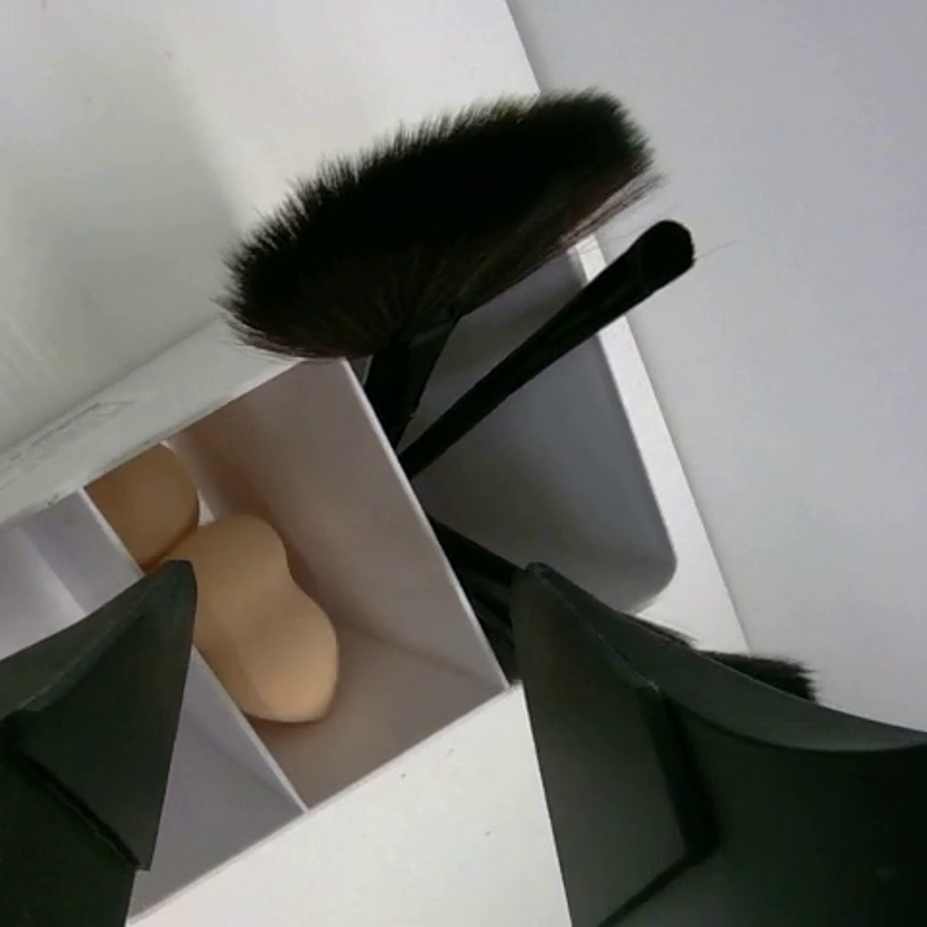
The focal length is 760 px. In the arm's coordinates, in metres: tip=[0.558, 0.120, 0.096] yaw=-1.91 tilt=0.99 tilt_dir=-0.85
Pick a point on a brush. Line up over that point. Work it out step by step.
Brush: at (387, 246)
Spot straight below the gripper: (216, 550)
Error right in the image ≈ -0.017 m, after correcting for the viewing angle (in raw pixels, the point is right of the landing spot)
Error up in the image ≈ 0.055 m
Image right, in the arm's axes = (cos(yaw), sin(yaw)) = (cos(-1.91), sin(-1.91)) = (-0.333, -0.943)
Image up, in the arm's axes = (-sin(yaw), cos(yaw)) = (0.943, -0.333)
Move = error right × image right + error up × image up = -0.017 × (-0.333, -0.943) + 0.055 × (0.943, -0.333) = (0.058, -0.002) m
Target = tip + move = (0.558, 0.120) + (0.058, -0.002) = (0.616, 0.118) m
Length of the move = √(0.058² + (-0.002)²) = 0.058 m
Lined up before moving (within 0.02 m)? 0.058 ≥ 0.02, so no
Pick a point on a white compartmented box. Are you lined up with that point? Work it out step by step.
White compartmented box: at (10, 555)
Spot straight below the gripper: (216, 550)
Error right in the image ≈ -0.038 m
Error up in the image ≈ -0.004 m
Image right, in the arm's axes = (cos(yaw), sin(yaw)) = (cos(-1.91), sin(-1.91)) = (-0.333, -0.943)
Image up, in the arm's axes = (-sin(yaw), cos(yaw)) = (0.943, -0.333)
Move = error right × image right + error up × image up = -0.038 × (-0.333, -0.943) + (-0.004) × (0.943, -0.333) = (0.009, 0.037) m
Target = tip + move = (0.558, 0.120) + (0.009, 0.037) = (0.567, 0.157) m
Length of the move = √(0.009² + 0.037²) = 0.038 m
Lined up (within 0.02 m)? 0.038 ≥ 0.02, so no
